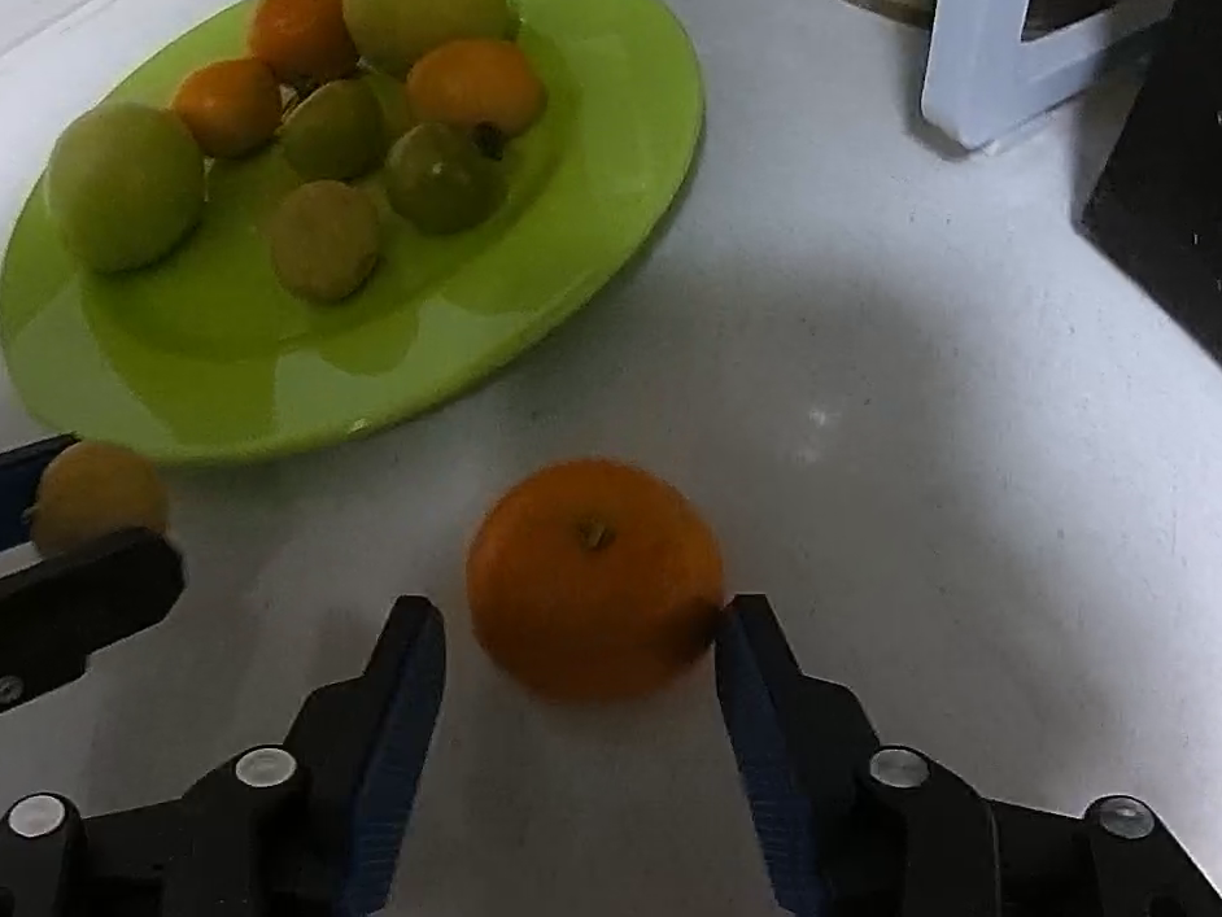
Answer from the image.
Operator: Which border of the image, left or right, is nearer to the lime-green plate at <190, 359>?
Robot: left
Operator: If the two vertical halves of the frame changed places, would the part of the lime-green plate at <190, 359> be found to the right of the centre line?
Robot: yes
